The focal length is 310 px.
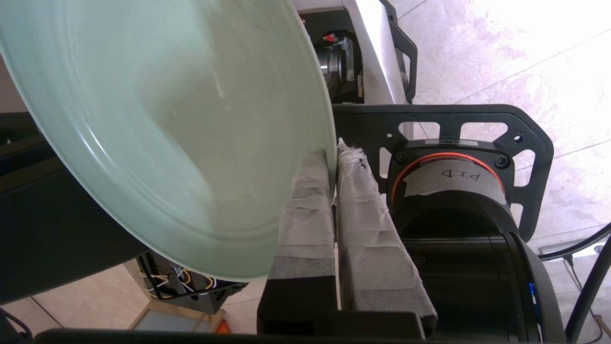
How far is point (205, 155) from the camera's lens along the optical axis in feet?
0.679

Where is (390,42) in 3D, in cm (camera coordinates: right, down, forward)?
(20.6, -33.3, 77.2)

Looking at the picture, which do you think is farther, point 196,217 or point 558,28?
point 558,28

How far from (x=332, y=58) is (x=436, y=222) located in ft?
2.457

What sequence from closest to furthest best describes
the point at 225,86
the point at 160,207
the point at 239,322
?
1. the point at 225,86
2. the point at 160,207
3. the point at 239,322

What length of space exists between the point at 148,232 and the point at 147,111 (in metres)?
0.083

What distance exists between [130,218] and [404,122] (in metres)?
0.232

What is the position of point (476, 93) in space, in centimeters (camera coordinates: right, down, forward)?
(54.2, -26.0, 98.4)

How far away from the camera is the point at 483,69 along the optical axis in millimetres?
942

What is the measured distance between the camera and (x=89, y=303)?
3.022 m

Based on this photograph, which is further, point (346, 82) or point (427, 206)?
point (346, 82)

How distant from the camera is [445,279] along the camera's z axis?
162mm

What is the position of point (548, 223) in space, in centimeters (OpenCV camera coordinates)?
(91.3, 18.9, 115.6)

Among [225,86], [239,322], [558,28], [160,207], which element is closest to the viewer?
[225,86]

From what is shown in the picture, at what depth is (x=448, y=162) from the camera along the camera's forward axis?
24.9 centimetres

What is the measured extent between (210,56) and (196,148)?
6.5 centimetres

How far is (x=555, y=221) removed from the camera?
1.143m

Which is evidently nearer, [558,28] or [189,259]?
[189,259]

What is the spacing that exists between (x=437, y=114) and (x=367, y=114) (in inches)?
2.37

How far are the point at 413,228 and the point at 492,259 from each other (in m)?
0.060

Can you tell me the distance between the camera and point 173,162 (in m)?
0.213

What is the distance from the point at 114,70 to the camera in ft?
0.604

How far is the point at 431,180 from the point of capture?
0.771 ft
